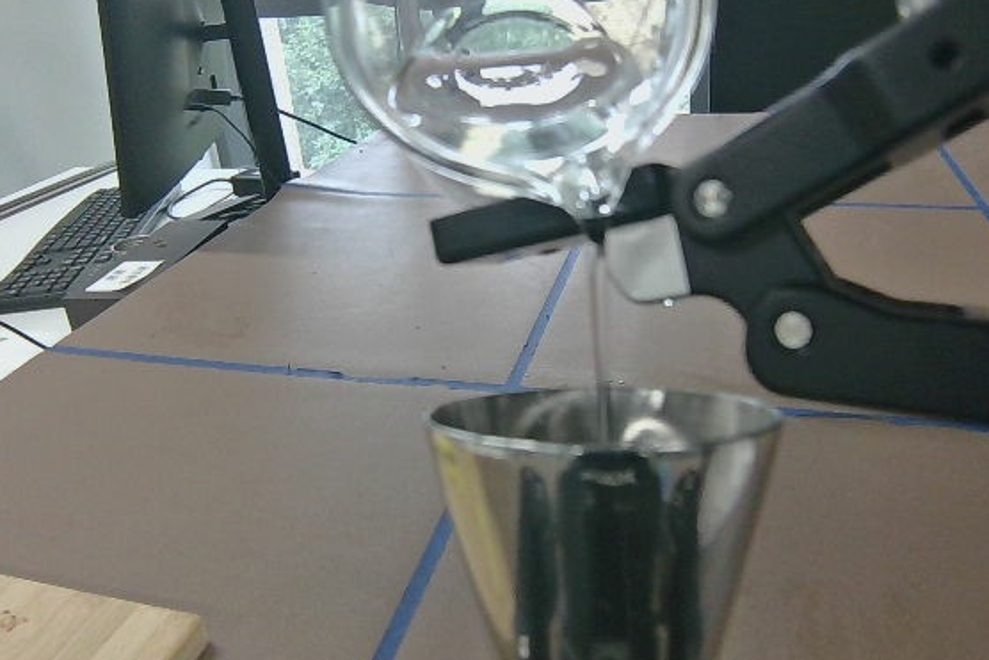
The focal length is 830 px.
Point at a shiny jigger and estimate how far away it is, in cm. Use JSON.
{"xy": [605, 531], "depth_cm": 13.1}
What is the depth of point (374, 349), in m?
0.659
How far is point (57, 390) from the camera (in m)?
0.628
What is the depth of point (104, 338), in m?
0.701
